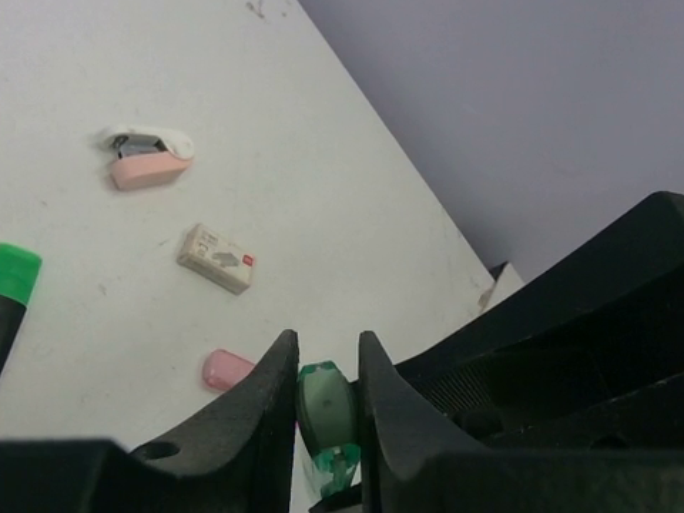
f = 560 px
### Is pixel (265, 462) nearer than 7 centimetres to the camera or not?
nope

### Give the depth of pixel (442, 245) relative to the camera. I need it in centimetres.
69.0 centimetres

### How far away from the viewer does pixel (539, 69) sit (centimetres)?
65.6 centimetres

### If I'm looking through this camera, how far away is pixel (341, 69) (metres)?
0.705 metres

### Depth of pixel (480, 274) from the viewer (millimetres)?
729 millimetres

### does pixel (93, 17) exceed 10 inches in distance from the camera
yep

